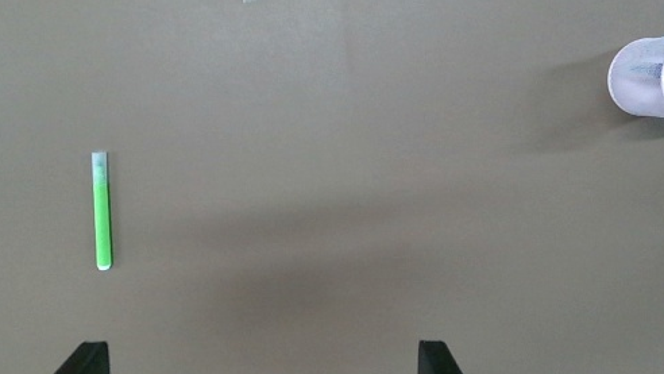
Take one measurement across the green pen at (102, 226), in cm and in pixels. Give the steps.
Actual span ≈ 13.1 cm
Edge pixels: (99, 151), (104, 269)
Apparent span = √((104 − 99)² + (269 − 151)²) = 118 px
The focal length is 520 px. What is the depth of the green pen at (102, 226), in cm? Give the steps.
Depth = focal length × actual span ÷ apparent span = 520 × 13.1 ÷ 118 = 57.7 cm
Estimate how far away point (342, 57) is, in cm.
54.9
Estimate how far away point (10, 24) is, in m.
0.551
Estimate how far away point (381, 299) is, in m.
0.584
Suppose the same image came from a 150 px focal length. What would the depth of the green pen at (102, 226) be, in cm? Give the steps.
Depth = focal length × actual span ÷ apparent span = 150 × 13.1 ÷ 118 = 16.7 cm
